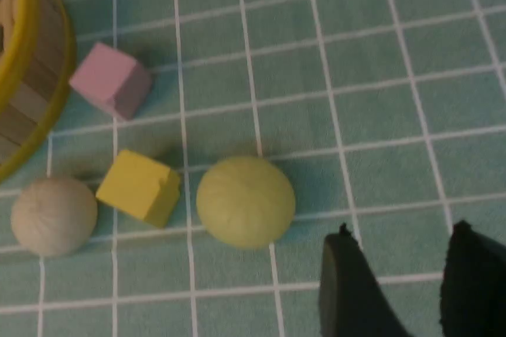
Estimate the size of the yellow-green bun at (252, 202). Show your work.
Actual size ≈ 5.4 cm
Edges: (196, 202), (294, 202)
Apparent size = 294 − 196 = 98 px
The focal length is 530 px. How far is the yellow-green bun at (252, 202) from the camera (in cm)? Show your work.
Distance from the camera = focal length × actual size ÷ apparent size = 530 × 5.4 ÷ 98 = 29.2 cm
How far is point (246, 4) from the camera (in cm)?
37.3
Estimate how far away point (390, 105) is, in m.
0.318
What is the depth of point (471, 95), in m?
0.308
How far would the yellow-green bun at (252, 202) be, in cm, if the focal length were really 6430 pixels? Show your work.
Distance from the camera = focal length × actual size ÷ apparent size = 6430 × 5.4 ÷ 98 = 354.3 cm
